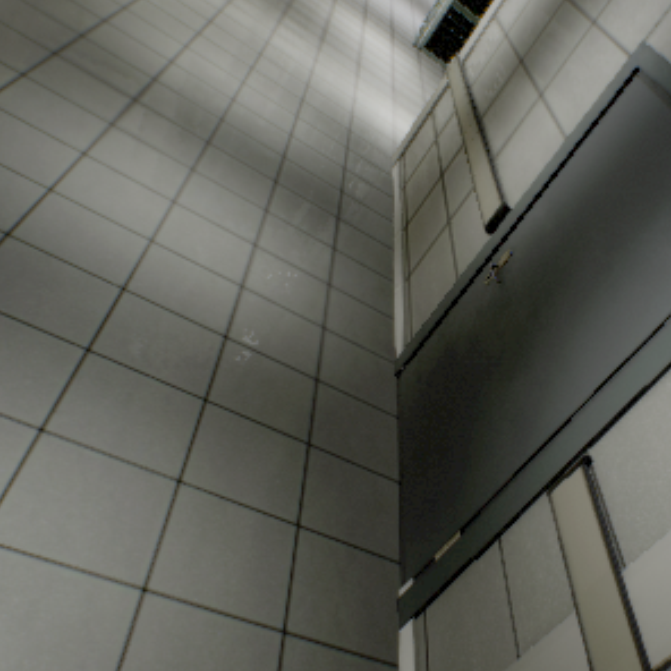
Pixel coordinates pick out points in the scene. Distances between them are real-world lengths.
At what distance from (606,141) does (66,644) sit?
112 inches

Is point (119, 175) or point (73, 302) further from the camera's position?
point (119, 175)

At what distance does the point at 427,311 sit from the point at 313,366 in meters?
0.85

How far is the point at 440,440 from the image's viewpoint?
3.32 meters

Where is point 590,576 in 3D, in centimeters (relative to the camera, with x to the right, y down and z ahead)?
(72, 69, 192)

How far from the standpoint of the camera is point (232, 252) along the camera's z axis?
4.39 m

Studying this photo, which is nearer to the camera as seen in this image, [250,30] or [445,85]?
[445,85]

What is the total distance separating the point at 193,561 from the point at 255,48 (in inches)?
234

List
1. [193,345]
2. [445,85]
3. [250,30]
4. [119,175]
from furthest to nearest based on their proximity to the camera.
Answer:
1. [250,30]
2. [445,85]
3. [119,175]
4. [193,345]

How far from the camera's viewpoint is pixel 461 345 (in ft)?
11.9

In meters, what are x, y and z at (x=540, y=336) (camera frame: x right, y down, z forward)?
(0.86, 0.01, 2.91)

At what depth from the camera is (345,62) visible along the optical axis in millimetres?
9014

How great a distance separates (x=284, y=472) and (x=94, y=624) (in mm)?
1064

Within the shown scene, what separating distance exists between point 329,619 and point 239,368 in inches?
52.5

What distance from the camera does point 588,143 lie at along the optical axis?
3348mm

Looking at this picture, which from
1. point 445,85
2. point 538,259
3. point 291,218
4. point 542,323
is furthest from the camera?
point 445,85

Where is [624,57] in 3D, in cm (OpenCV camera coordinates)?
(144, -137, 346)

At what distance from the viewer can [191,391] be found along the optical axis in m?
3.34

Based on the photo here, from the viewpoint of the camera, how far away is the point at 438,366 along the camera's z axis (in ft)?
12.4

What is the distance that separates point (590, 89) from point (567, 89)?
0.31m

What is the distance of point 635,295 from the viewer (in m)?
2.41

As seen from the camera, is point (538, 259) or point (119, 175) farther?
point (119, 175)

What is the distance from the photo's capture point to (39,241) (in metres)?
3.61
